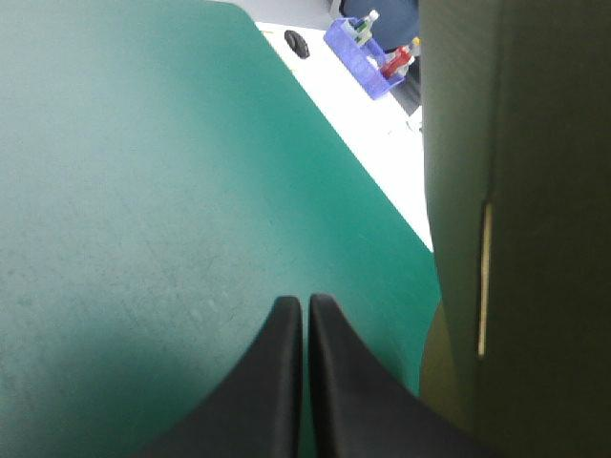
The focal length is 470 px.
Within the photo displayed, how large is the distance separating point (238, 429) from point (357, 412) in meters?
0.017

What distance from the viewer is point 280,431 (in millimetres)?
67

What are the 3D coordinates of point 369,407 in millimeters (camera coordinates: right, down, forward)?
(10, 30, 70)

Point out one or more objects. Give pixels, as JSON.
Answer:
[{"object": "board", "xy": [535, 191]}]

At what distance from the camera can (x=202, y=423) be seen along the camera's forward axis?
6.6cm

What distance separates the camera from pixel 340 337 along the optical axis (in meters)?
0.093

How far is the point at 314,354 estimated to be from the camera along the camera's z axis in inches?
3.97

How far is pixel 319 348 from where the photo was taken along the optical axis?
0.094 m

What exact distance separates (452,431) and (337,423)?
15mm

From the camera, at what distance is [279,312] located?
0.348 ft

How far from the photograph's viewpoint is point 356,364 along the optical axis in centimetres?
8.3

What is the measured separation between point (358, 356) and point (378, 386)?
0.011 metres

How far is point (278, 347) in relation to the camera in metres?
0.090

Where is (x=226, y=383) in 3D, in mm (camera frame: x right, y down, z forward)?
(-13, 29, 78)
